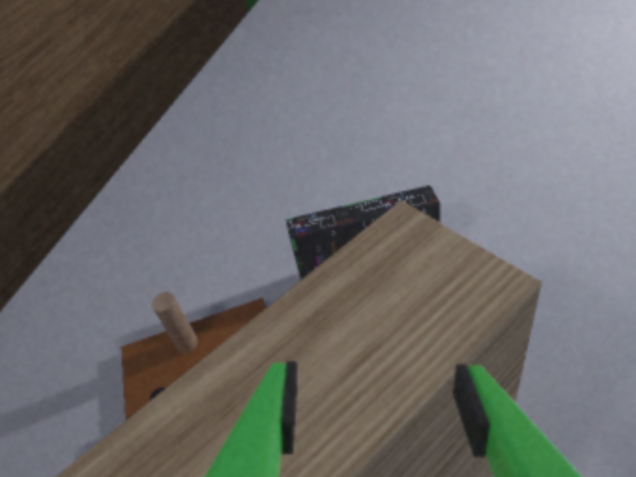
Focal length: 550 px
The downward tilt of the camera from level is 47 degrees.
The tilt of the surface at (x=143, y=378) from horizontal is 0 degrees.
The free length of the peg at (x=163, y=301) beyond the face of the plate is 0.047 m.
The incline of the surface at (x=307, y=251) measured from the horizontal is 90 degrees.
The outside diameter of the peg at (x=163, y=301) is 0.014 m.
